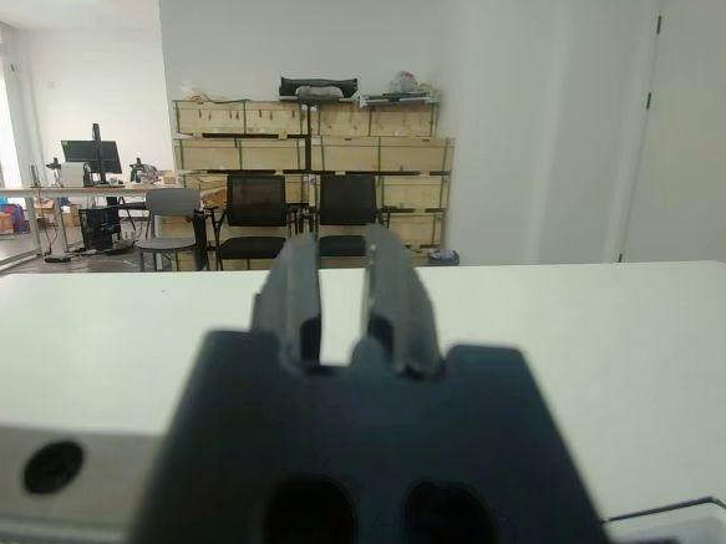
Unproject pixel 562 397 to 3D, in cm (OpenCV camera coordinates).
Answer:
(15.9, 10.1, 30.5)

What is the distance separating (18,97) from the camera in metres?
4.12

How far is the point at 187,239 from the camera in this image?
92.44 inches

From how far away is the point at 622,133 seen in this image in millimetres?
2316

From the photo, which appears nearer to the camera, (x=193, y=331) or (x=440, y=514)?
(x=440, y=514)

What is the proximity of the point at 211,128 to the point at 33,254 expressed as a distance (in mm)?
2670

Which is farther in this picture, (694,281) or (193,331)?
(694,281)

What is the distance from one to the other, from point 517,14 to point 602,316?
2.49 m

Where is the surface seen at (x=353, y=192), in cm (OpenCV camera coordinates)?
(-7.5, -59.2, 272.4)

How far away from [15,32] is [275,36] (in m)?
3.86

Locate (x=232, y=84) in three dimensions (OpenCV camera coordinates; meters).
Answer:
(-1.015, -1.462, 2.788)

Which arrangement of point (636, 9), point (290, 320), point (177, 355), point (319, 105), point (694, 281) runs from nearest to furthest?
point (290, 320) → point (177, 355) → point (694, 281) → point (636, 9) → point (319, 105)

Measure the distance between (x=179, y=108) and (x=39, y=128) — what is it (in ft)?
9.99

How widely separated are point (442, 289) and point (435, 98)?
2.57 m

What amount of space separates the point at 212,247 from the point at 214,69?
4.726ft

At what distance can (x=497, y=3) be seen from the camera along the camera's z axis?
89.08 inches

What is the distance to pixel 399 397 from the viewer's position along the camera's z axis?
56 mm

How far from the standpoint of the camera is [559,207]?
8.104 feet

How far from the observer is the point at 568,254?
254.5 cm

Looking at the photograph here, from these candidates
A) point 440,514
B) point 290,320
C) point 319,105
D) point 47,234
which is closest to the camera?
point 440,514

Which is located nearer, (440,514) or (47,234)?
(440,514)

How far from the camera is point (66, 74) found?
4.14 metres

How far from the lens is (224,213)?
258.2cm
